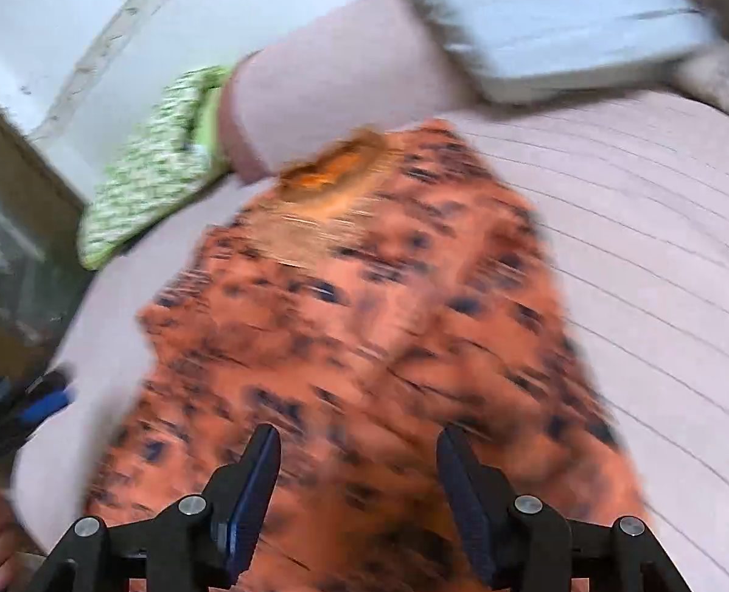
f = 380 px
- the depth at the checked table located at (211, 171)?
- I can't tell, because I don't see any checked table.
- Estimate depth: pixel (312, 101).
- The depth is 57.3 centimeters.
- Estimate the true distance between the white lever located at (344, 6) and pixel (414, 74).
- I can't tell, because I don't see any white lever.
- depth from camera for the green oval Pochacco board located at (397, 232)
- The camera can't see the green oval Pochacco board from here.
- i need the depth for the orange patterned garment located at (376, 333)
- 26.7 centimeters.
